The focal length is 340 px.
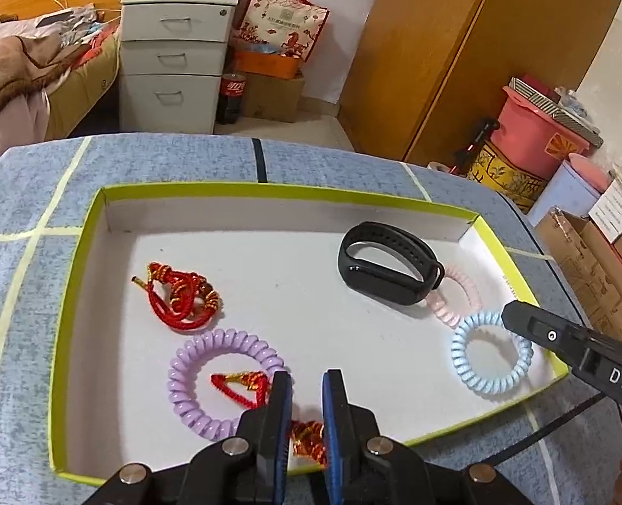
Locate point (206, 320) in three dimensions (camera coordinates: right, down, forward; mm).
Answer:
(-50, 31, 151)

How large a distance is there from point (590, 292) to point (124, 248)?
0.76 metres

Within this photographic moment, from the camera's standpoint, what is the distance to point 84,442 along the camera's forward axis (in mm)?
94

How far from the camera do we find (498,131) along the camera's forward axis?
2.993 feet

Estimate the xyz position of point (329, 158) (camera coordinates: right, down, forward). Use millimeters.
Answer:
(17, -87, 300)

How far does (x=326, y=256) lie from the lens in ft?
0.69

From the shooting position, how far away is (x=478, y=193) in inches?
14.16

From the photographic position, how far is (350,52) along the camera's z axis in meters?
1.48

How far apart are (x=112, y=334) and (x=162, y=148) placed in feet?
0.56

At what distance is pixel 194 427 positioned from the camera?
11.8 centimetres

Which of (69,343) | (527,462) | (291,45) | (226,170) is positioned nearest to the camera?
(69,343)

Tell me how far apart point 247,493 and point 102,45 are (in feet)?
4.21

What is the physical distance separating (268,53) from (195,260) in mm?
1377

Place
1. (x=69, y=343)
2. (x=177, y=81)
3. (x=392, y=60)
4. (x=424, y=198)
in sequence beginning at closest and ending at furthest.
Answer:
(x=69, y=343) → (x=424, y=198) → (x=177, y=81) → (x=392, y=60)

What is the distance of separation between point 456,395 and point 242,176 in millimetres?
210

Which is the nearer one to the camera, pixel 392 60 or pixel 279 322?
pixel 279 322

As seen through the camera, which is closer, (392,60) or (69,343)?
(69,343)

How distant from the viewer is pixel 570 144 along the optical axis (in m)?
0.78

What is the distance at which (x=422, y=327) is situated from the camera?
19.3 centimetres

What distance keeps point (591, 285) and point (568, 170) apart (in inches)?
16.98

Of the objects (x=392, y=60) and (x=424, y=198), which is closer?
(x=424, y=198)

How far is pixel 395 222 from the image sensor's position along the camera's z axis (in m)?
0.24

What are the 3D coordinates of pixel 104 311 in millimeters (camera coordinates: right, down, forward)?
(-103, 27, 143)
